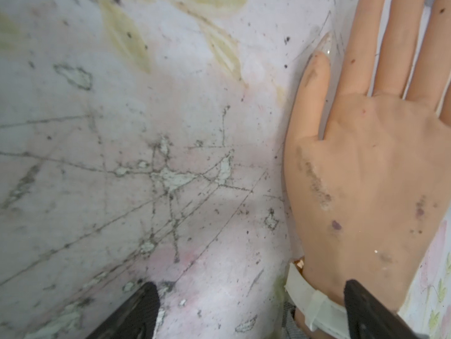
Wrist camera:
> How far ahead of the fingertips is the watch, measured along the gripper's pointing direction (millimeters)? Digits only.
12
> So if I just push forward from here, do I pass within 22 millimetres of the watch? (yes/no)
no
